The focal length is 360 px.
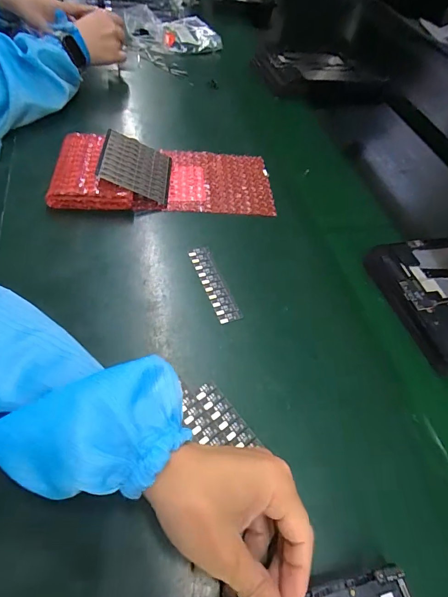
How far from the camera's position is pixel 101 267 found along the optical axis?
1.231ft

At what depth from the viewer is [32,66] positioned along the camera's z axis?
1.559ft

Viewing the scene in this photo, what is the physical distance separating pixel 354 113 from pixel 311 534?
793mm

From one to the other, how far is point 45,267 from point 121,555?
0.874 ft

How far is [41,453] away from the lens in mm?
208

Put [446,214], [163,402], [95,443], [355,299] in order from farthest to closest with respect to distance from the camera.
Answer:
1. [446,214]
2. [355,299]
3. [163,402]
4. [95,443]

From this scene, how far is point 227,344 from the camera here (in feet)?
1.129

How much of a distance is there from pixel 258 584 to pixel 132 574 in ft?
0.303

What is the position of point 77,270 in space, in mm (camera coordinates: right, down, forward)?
(-152, -29, 371)

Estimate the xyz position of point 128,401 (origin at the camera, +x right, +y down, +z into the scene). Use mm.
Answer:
(-57, 61, 220)

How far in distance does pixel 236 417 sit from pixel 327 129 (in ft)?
2.279

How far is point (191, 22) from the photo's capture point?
0.727m

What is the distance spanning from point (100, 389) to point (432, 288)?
1.153 ft

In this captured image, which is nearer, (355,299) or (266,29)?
(355,299)

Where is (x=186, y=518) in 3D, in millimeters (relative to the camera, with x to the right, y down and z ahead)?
(-21, 120, 204)

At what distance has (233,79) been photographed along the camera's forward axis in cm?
63.7

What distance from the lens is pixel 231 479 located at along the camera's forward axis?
0.214 meters

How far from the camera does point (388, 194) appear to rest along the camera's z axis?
525mm

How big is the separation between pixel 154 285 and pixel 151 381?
15.0 cm

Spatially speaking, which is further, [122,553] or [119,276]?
[119,276]

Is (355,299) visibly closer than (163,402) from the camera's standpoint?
No

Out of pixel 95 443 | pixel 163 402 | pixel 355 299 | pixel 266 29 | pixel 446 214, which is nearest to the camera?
pixel 95 443

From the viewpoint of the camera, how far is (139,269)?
1.236 feet
